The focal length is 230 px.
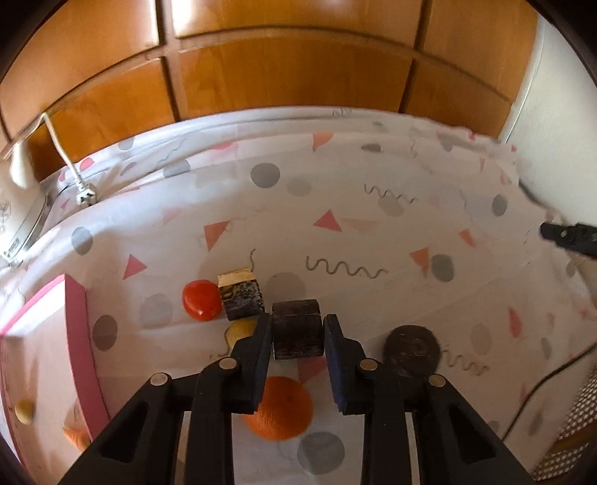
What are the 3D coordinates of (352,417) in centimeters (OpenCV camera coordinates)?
(3.6, 10.2, 12.0)

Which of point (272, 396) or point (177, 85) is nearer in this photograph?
point (272, 396)

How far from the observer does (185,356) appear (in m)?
0.135

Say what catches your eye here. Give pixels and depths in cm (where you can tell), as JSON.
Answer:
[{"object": "pink tray", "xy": [80, 336]}, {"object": "orange", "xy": [282, 409], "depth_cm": 9.7}, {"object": "yellow fruit", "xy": [24, 410]}, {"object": "wooden wall panels", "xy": [284, 71], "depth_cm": 24.9}, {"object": "dark wooden block", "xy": [297, 329], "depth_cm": 11.8}, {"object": "dark round fruit", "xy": [410, 349], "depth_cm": 12.8}]

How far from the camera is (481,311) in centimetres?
16.3

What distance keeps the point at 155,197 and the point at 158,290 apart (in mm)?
102

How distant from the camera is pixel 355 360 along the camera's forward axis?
8.2 cm

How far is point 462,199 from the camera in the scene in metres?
0.227

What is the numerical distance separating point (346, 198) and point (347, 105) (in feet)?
0.707

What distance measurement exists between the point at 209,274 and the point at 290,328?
8.8 centimetres

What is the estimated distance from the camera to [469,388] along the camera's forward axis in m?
0.125

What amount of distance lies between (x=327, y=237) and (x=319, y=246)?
13 millimetres

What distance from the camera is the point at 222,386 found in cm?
6.4

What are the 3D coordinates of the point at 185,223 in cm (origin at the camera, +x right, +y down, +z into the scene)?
(-10.6, -3.5, 19.8)

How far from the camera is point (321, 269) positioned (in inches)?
7.17

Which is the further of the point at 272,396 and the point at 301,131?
the point at 301,131

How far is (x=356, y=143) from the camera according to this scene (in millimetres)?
245

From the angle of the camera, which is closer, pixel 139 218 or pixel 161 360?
pixel 161 360
